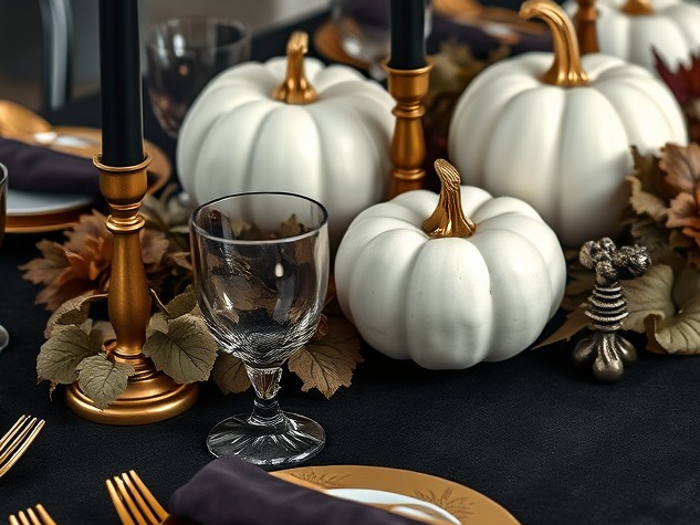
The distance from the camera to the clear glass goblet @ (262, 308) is 1.57 meters.
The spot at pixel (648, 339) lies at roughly 1.76 meters from the camera.
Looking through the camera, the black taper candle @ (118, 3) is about 1.60 meters away.
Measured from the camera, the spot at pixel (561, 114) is 1.84 meters away.
